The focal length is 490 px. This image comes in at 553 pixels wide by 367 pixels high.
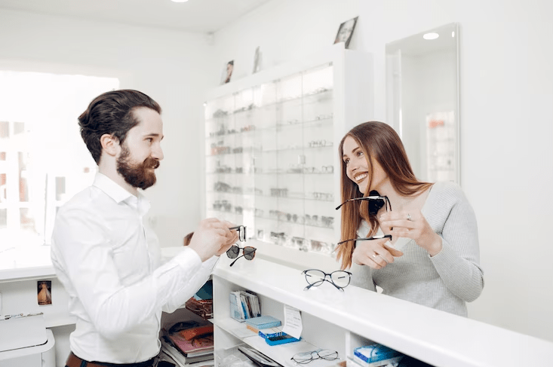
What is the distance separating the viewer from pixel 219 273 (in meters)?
2.10

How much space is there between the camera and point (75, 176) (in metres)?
5.52

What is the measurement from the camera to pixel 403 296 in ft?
5.72

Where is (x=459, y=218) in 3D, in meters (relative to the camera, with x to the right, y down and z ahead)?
(0.62, 0.12, 1.67)

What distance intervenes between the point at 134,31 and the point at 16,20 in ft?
3.97

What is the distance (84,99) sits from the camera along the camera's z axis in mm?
5594

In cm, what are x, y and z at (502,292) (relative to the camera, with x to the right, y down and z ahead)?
(130, 63, 284)

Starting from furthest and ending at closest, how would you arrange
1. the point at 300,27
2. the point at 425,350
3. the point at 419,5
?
the point at 300,27 → the point at 419,5 → the point at 425,350

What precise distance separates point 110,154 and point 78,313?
496 mm

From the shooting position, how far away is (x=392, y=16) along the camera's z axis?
11.6 feet

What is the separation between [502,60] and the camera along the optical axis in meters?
2.79

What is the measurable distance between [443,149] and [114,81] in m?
4.08

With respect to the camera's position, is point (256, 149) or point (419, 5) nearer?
point (419, 5)

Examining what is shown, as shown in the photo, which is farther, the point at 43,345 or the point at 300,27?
the point at 300,27

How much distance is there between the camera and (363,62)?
367cm

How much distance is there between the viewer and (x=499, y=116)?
111 inches

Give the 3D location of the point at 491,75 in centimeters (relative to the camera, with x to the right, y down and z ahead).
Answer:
(125, -63, 286)

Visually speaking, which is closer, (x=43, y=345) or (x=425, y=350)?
(x=425, y=350)

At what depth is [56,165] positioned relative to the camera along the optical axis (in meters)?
5.43

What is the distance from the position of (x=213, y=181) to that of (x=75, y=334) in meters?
4.18

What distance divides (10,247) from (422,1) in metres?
4.62

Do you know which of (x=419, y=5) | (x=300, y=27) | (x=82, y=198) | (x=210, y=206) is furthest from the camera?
(x=210, y=206)

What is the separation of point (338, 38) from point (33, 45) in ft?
10.7
